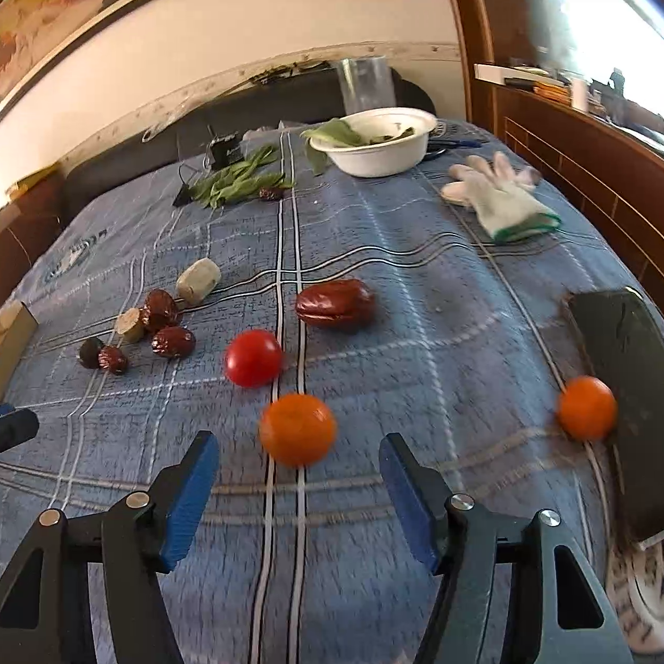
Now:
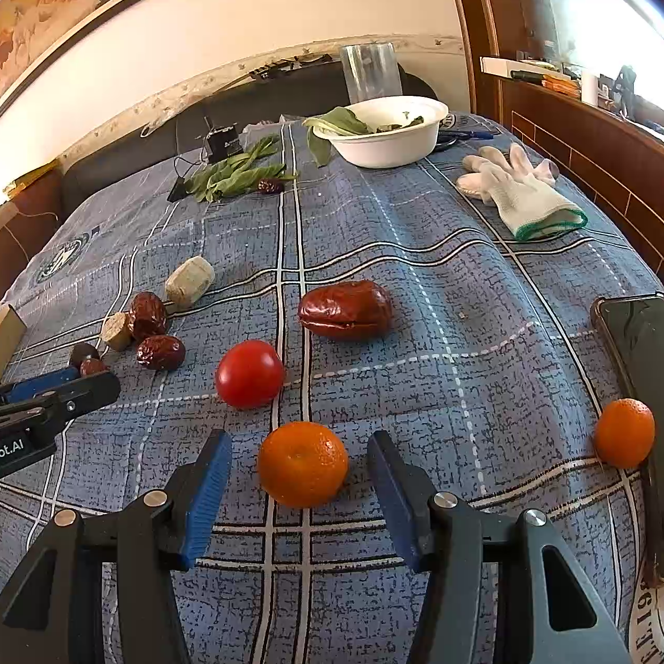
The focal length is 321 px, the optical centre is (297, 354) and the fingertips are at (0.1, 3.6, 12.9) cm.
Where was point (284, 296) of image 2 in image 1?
[283, 293]
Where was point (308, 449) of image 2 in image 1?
[303, 420]
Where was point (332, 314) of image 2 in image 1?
[324, 307]
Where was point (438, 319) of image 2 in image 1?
[416, 312]
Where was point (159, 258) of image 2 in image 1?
[168, 260]
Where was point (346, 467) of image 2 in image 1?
[335, 434]
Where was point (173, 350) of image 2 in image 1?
[185, 340]
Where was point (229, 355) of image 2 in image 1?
[235, 344]
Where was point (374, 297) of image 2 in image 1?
[359, 293]
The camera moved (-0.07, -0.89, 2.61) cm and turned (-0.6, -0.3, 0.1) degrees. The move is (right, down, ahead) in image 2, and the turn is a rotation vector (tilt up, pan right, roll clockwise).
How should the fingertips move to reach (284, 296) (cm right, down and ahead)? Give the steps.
Same point in image 1: (283, 293)
Lens distortion: small
Corrected for the turn = (283, 293) rotated by (0.6, 0.3, -0.1) degrees = (285, 290)
Shift in y = 290 − 296 = -6 px, too small to triangulate
Depth ≈ 19.3 cm
Right of the camera = (x − centre x) × depth / focal length = (284 − 297) × 19.3 / 321 = -0.8 cm
Down from the camera = (y − centre y) × depth / focal length = (296 − 354) × 19.3 / 321 = -3.5 cm
From the fingertips = (right, down, depth) − fingertips = (-0.8, -3.5, 19.3) − (0.1, 3.6, 12.9) = (-0.9, -7.1, 6.4) cm
Would closing now pinch that exact spot? no
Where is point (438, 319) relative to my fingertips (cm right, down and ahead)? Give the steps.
Same point in image 1: (416, 312)
Lens distortion: too large to triangulate
Depth ≈ 15.4 cm
Right of the camera ≈ 7.3 cm
Down from the camera ≈ -1.8 cm
From the fingertips = (right, down, depth) − fingertips = (7.3, -1.8, 15.4) − (0.1, 3.6, 12.9) = (7.2, -5.4, 2.5) cm
Would closing now pinch that exact spot? no
